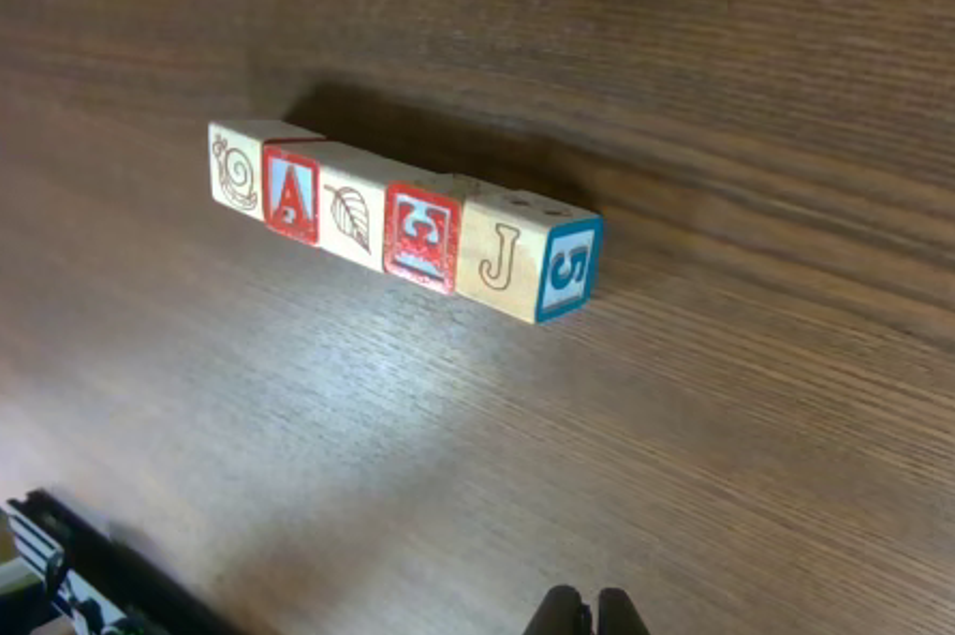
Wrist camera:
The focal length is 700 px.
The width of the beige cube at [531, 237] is 42 millimeters.
